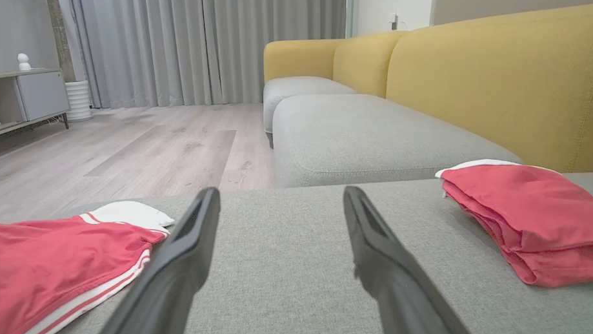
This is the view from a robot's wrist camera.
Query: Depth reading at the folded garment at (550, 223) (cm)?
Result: 29.2
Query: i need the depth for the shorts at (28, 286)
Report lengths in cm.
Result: 22.6
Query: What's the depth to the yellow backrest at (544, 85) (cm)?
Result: 75.3
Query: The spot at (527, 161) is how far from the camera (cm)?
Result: 79.5
